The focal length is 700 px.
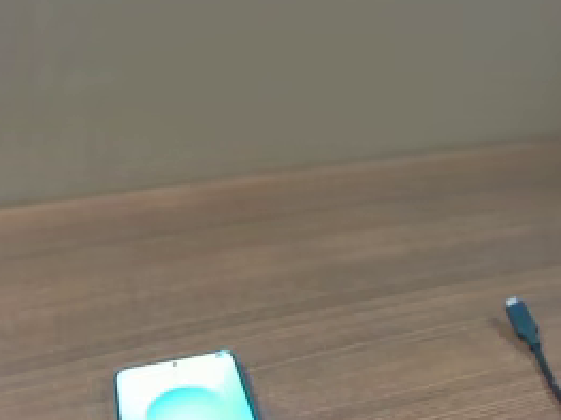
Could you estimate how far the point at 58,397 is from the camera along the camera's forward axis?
37.4 cm

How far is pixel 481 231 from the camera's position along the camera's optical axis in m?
0.545

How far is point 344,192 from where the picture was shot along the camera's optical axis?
614 millimetres

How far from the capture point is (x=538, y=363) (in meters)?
0.398

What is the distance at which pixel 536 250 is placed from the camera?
519 mm

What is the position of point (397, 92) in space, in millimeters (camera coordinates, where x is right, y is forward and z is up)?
(110, 665, 110)

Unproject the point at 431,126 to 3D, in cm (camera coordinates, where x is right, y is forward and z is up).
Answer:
(14.8, 69.2, 8.1)

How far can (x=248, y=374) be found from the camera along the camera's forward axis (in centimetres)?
39.2

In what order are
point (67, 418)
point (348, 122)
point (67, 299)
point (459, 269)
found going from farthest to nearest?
point (348, 122)
point (459, 269)
point (67, 299)
point (67, 418)

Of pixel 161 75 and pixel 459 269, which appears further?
pixel 161 75

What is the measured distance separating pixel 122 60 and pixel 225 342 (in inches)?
10.81

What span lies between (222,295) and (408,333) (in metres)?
0.127

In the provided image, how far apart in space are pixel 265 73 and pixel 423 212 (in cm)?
18.4

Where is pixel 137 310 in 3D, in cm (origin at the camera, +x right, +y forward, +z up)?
(-9.4, 45.0, -6.6)

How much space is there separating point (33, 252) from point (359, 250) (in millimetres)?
249

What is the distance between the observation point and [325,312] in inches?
17.63

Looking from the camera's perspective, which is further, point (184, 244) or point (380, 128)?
point (380, 128)

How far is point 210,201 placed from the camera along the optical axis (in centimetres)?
59.9

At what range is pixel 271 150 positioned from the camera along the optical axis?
0.652 meters

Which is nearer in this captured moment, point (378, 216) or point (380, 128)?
point (378, 216)

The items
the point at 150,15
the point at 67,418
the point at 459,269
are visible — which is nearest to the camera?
the point at 67,418

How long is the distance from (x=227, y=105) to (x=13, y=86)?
0.179m

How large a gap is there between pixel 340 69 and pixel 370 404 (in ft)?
1.167
